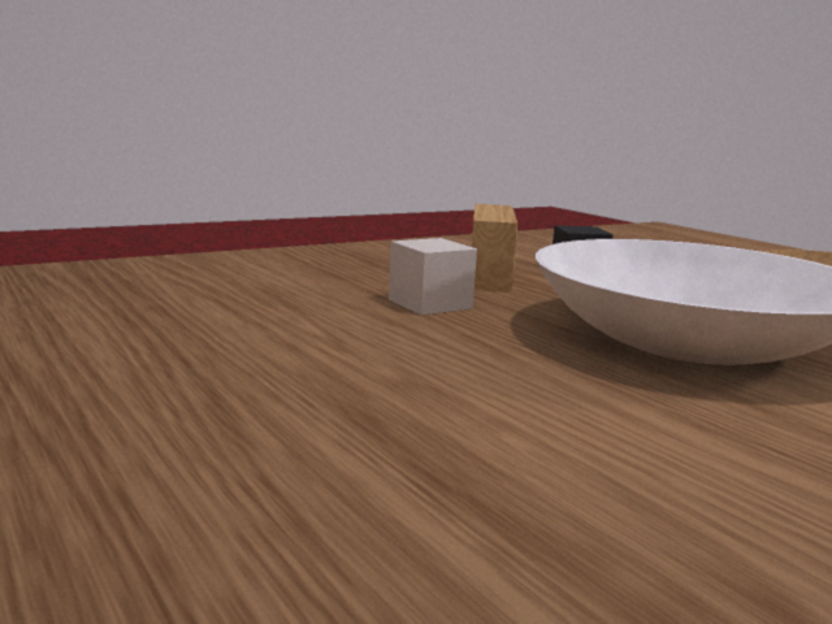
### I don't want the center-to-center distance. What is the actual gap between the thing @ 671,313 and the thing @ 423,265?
roughly 3.9 centimetres

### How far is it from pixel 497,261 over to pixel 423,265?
roughly 8.9 centimetres

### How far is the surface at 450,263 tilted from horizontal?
roughly 90 deg

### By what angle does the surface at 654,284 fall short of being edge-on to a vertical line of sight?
roughly 51 deg

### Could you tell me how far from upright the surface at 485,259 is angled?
roughly 0 deg

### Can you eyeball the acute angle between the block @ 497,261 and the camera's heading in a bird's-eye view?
roughly 4 deg

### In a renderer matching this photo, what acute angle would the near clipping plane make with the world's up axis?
roughly 15 deg

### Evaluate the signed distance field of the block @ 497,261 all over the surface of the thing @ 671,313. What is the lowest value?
roughly 4.0 centimetres

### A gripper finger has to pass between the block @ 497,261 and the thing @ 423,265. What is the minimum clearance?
roughly 2.9 centimetres

